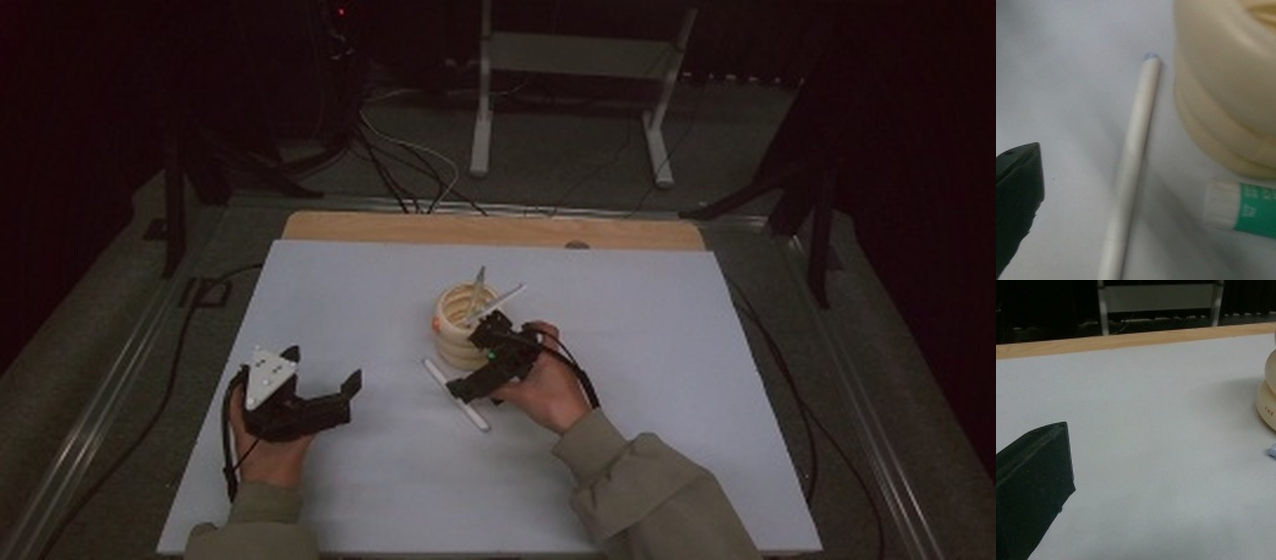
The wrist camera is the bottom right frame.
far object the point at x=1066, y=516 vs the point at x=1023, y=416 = the point at x=1023, y=416
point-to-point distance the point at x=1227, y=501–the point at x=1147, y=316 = 81 inches
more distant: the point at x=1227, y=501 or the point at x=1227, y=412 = the point at x=1227, y=412
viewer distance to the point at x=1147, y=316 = 81 inches
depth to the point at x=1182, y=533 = 7 inches
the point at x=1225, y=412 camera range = 10 inches
